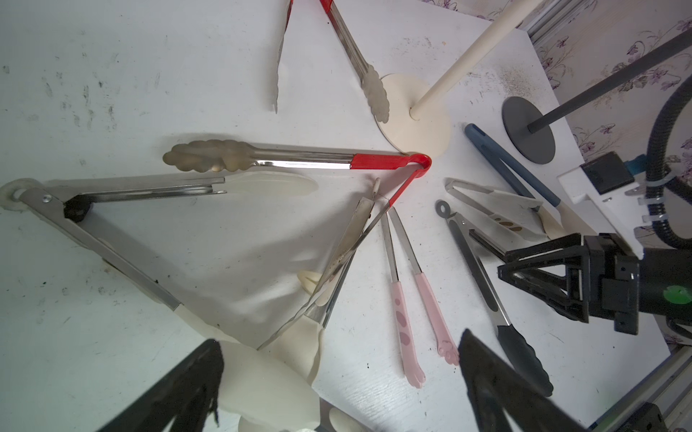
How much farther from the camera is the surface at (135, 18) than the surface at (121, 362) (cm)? 7.4
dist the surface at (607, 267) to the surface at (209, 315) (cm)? 36.2
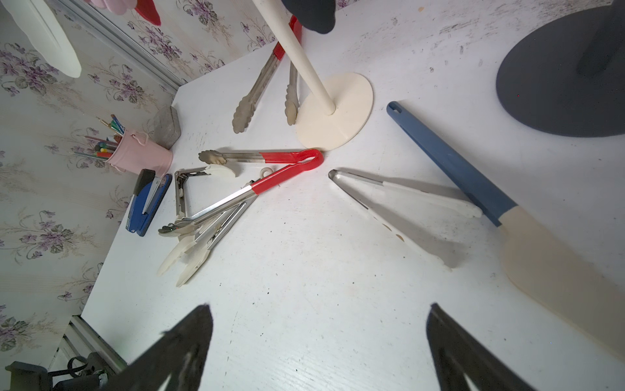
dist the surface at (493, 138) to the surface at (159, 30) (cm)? 84.4
